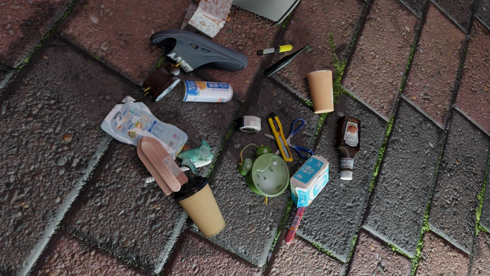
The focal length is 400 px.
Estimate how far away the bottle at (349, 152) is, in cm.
125.0
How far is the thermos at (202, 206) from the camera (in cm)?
97.7
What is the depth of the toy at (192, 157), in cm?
101.7
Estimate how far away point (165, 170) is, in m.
0.901
